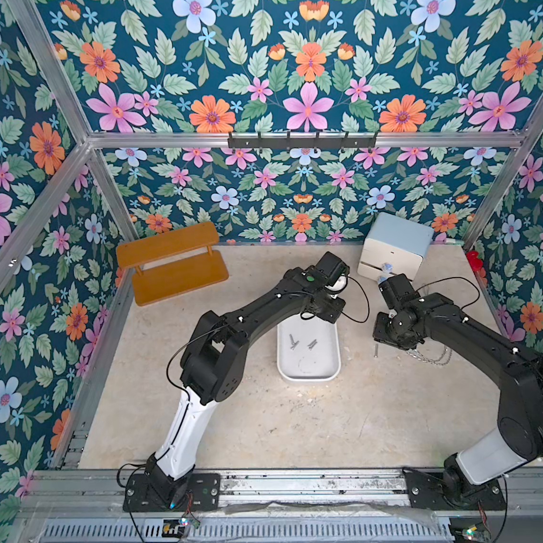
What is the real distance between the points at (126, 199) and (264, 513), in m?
0.959
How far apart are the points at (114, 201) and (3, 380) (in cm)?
58.6
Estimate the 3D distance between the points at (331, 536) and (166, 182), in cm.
100.6
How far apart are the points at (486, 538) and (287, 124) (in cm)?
102.7
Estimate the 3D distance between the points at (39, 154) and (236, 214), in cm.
55.4
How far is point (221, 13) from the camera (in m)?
0.738
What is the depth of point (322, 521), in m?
0.717
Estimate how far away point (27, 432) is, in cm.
77.2
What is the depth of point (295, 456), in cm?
80.2
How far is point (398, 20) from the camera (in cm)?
74.7
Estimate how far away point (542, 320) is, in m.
0.927
